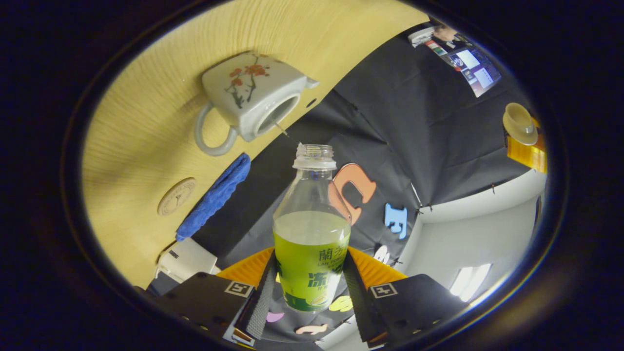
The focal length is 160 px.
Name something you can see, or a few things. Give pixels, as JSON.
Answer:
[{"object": "white flowered teapot", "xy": [253, 95]}, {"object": "green-labelled water bottle", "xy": [312, 219]}, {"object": "blue cloth", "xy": [214, 198]}, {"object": "wooden table", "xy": [146, 146]}, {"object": "white toaster", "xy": [187, 258]}, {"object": "lid", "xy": [519, 122]}]

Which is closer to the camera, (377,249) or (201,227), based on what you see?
(201,227)

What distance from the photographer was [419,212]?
1339 mm

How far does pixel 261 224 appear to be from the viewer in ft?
1.994

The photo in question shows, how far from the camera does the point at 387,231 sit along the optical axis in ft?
3.372

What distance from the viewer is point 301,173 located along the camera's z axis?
0.387ft

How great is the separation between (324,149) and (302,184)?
0.112 ft

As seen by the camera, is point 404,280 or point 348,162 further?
point 348,162

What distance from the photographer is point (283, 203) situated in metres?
0.118

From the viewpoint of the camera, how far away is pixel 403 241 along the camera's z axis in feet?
3.732

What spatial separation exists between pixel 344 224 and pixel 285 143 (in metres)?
0.671

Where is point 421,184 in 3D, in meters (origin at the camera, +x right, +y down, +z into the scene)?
(0.935, 0.050, 1.103)

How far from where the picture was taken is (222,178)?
340 millimetres

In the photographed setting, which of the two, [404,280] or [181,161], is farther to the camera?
[181,161]

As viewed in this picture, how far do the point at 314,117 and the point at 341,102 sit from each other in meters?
0.279

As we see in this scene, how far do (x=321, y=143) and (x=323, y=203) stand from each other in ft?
2.422

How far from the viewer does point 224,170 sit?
1.147 feet

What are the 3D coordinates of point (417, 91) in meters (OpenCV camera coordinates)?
(0.611, -0.585, 0.617)
